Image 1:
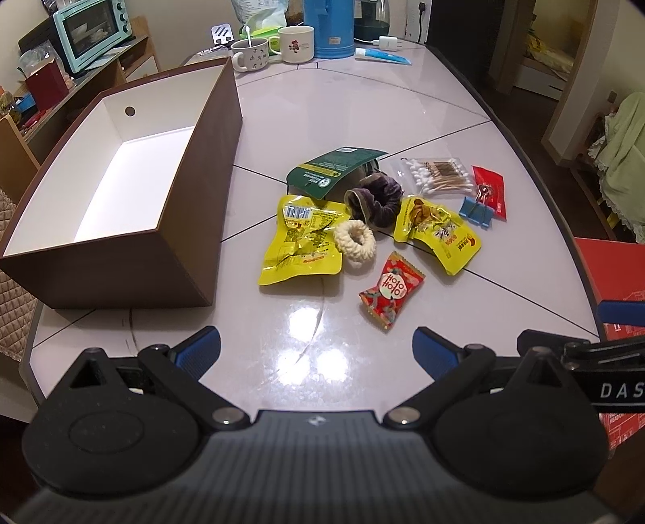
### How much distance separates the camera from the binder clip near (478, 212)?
About 318 millimeters

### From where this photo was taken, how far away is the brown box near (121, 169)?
About 401 millimeters

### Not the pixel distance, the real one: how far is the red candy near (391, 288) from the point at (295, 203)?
About 138 millimeters

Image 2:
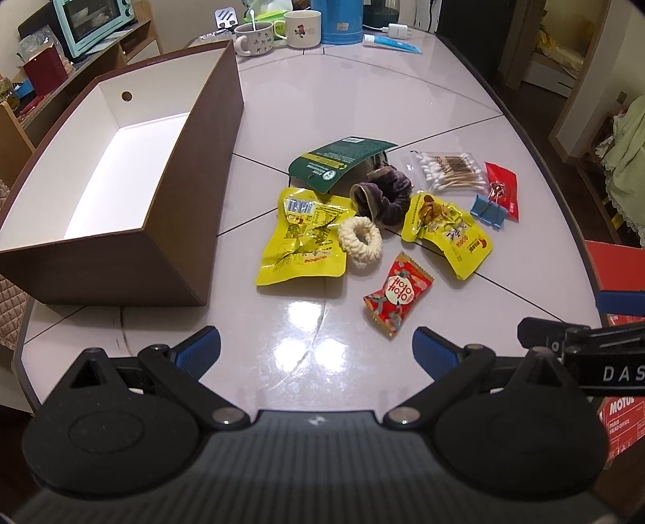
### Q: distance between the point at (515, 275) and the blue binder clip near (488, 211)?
About 78 millimeters

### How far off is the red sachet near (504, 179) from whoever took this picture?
About 316 millimeters

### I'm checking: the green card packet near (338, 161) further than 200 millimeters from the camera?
Yep

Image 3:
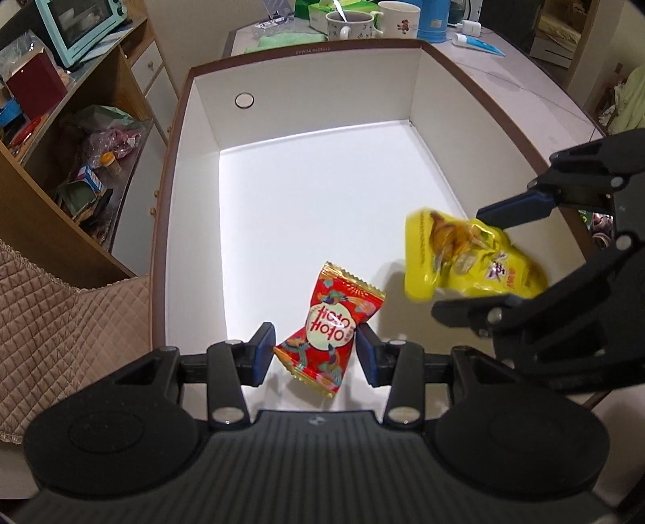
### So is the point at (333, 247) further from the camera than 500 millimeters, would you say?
Nope

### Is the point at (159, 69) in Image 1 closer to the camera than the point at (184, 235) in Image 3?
Nope

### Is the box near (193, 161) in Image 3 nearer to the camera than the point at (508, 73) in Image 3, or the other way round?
The box near (193, 161) in Image 3

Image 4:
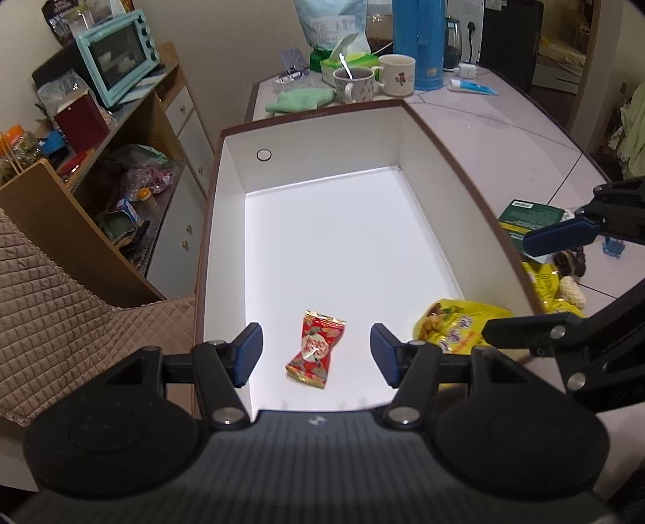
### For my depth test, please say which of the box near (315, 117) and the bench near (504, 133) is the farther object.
The bench

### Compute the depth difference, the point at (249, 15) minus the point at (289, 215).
About 501 millimeters

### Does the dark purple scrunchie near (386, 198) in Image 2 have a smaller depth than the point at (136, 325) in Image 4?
Yep

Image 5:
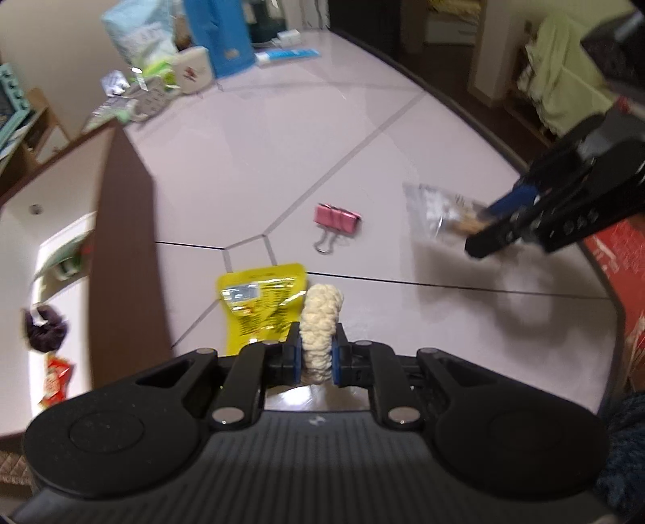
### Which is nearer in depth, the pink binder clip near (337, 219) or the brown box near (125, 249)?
The brown box

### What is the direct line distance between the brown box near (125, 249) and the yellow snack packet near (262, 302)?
About 128 millimeters

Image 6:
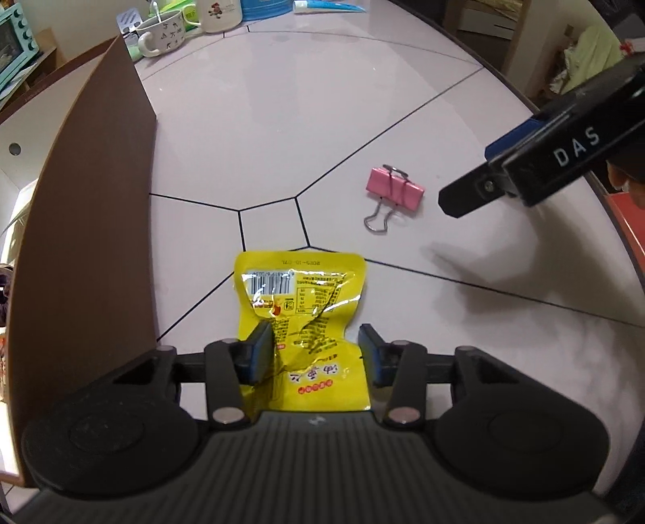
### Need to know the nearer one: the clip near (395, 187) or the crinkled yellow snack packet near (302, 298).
The crinkled yellow snack packet

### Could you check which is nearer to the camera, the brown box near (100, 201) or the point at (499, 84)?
The brown box near (100, 201)

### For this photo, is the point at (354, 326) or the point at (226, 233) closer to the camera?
The point at (354, 326)

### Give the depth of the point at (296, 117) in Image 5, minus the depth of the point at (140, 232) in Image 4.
-337 millimeters

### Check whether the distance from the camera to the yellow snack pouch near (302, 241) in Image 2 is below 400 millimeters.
Yep

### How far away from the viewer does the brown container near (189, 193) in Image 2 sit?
About 219 millimeters

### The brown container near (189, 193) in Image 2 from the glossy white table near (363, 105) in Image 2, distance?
About 325 millimeters

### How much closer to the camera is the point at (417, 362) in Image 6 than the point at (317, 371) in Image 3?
61 millimeters

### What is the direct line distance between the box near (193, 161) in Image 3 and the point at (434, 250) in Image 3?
About 190 millimeters

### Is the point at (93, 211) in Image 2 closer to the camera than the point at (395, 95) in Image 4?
Yep

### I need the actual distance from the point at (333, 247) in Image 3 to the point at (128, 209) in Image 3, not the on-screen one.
About 753 millimeters

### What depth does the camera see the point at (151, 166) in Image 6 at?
About 244 millimeters

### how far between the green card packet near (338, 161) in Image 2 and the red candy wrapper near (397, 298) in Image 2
About 158 millimeters

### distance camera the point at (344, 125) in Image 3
About 332 millimeters

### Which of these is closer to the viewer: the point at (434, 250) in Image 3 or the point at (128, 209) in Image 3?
The point at (434, 250) in Image 3

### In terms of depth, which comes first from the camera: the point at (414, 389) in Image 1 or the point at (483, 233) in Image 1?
The point at (414, 389) in Image 1

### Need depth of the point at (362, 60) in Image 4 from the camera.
About 589 millimeters

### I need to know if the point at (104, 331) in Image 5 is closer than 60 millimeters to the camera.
Nope

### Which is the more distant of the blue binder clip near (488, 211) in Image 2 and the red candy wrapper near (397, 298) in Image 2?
The blue binder clip

